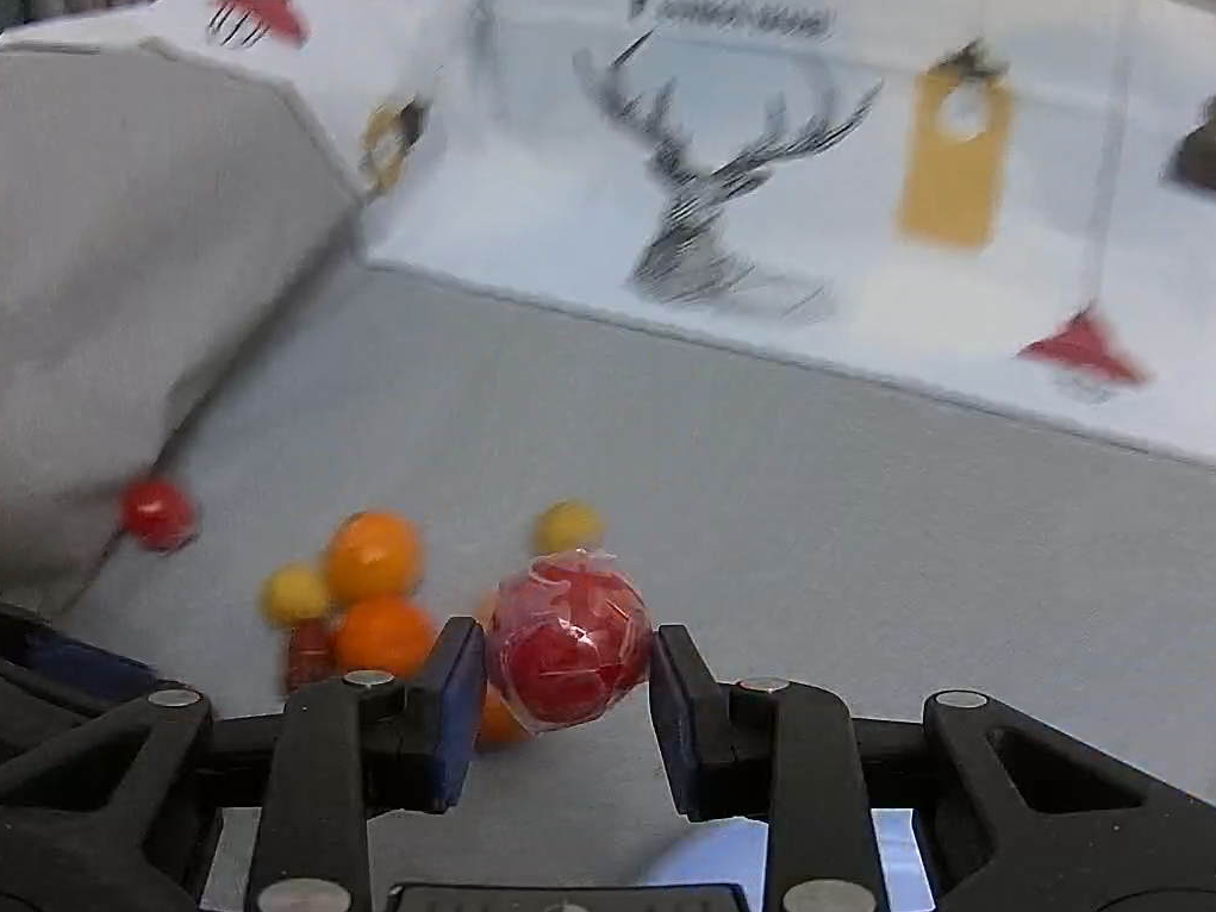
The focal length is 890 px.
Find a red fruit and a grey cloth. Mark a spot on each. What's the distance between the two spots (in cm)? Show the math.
Red fruit: at (573, 623), depth ≈ 13.2 cm
Grey cloth: at (83, 230), depth ≈ 35.3 cm
Offset across the image ≈ 24.9 cm
Depth offset = 35.3 − 13.2 = 22.1 cm
Straight-line distance = √(offset across the image² + depth offset²) = √(24.9² + 22.1²) = 33.3 cm
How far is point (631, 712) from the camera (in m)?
0.314
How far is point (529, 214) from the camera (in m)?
0.581
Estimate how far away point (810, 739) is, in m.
0.084
